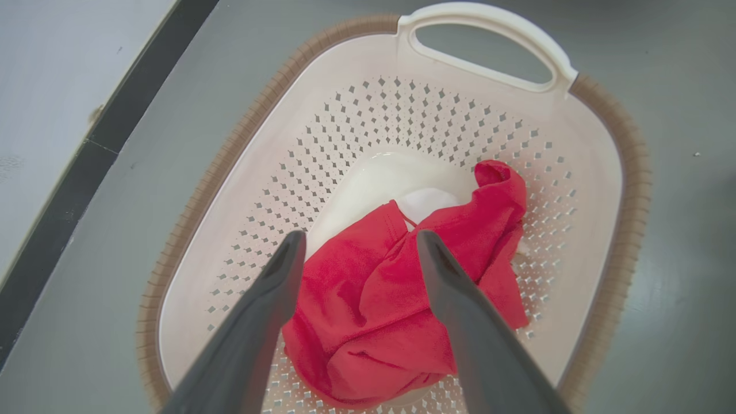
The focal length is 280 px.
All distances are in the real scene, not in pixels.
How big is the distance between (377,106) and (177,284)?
20.5cm

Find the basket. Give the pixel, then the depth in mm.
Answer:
(322, 133), 241 mm

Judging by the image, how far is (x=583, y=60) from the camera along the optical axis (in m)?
0.33

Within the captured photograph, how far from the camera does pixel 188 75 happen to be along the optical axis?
398mm

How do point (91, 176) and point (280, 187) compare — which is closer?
point (280, 187)

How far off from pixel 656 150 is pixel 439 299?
37.4cm

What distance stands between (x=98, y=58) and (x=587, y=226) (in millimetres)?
508

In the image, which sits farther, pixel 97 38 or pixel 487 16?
pixel 97 38

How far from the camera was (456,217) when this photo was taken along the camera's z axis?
0.775ft

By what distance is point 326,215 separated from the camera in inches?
11.95

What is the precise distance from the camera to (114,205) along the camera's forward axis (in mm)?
356

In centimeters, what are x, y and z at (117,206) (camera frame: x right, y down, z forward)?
(-33.2, 0.6, 35.5)

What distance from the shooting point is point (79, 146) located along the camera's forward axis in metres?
0.33

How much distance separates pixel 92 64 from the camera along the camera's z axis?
0.31 m

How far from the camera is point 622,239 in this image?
0.442 feet

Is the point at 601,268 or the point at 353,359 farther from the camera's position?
the point at 353,359

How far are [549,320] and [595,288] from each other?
0.04m

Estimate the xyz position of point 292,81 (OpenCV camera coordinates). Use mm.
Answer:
(-52, -82, 190)
